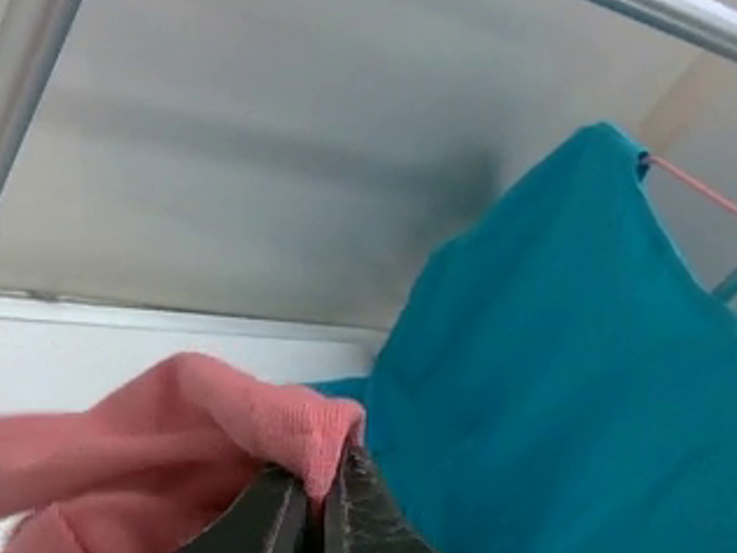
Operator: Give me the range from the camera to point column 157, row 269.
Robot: 80cm
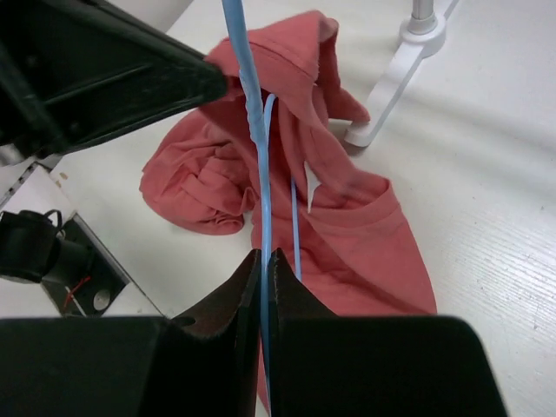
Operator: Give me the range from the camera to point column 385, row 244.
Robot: 34cm
